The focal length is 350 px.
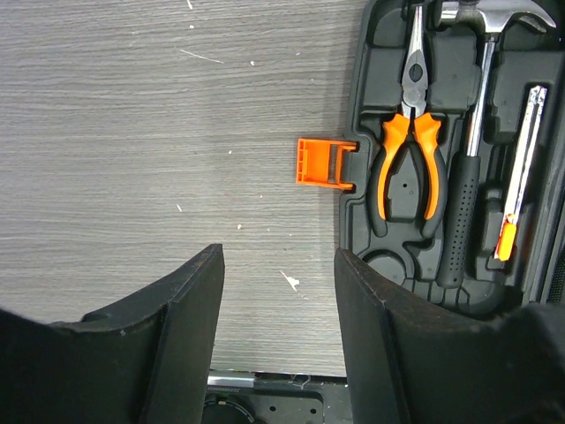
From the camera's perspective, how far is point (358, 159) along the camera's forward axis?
25.0cm

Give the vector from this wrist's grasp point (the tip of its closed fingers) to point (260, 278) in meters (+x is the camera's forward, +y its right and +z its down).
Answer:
(0.170, -0.018, 0.043)

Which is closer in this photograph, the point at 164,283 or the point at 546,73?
the point at 164,283

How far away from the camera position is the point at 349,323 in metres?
0.115

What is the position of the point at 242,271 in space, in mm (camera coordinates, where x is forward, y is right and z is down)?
(319, -37, 53)

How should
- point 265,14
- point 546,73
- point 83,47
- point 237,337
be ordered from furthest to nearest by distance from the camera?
point 237,337 → point 83,47 → point 265,14 → point 546,73

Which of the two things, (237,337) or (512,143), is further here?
(237,337)

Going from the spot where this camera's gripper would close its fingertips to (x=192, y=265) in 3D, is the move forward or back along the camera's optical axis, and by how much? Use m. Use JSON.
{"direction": "back", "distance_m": 0.033}

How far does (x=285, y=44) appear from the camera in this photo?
26.7 centimetres

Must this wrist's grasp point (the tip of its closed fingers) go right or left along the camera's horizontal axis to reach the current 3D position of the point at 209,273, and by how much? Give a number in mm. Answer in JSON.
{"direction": "left", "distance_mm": 23}

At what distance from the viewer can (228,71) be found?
277 mm

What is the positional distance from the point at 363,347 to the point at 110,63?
0.983 feet

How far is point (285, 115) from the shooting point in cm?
28.1

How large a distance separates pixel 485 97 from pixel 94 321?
0.873 ft

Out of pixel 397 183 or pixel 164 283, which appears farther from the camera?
pixel 397 183

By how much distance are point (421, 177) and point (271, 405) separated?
261mm

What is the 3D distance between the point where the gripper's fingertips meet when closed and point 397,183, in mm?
147

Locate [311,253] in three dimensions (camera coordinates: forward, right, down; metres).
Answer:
(0.307, 0.025, 0.036)

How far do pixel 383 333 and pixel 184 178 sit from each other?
258 mm

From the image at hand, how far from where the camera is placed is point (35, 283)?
35.0cm

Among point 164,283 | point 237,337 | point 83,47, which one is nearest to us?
point 164,283

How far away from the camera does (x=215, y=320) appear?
0.437ft

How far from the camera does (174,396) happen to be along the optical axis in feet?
0.274

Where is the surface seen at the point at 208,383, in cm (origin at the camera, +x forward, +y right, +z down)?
(35.1, -7.5, 17.3)

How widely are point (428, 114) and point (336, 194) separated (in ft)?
0.304

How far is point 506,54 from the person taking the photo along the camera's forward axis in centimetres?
22.8

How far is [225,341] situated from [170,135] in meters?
0.202
